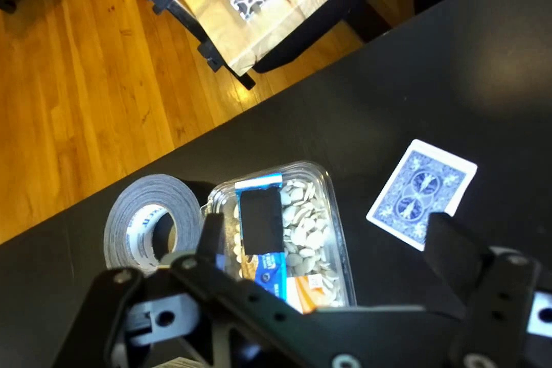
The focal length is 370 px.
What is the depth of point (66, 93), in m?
2.177
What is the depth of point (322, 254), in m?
0.348
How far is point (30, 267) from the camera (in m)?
0.615
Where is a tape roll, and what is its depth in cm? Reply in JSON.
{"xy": [152, 220], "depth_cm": 51.9}
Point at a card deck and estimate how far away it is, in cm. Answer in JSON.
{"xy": [419, 194], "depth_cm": 38.0}
